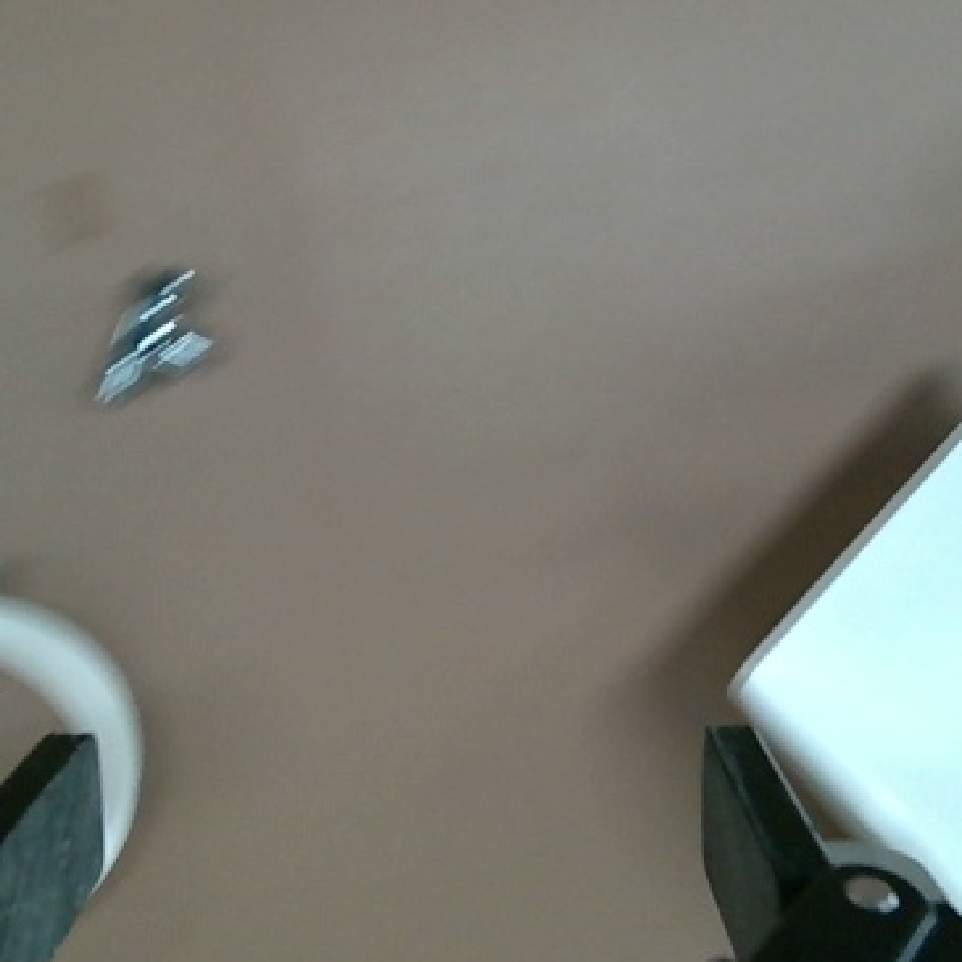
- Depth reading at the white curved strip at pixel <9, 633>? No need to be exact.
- Approx. 45 cm.
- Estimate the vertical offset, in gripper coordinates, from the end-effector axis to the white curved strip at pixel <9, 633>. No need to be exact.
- Down by 8 cm.
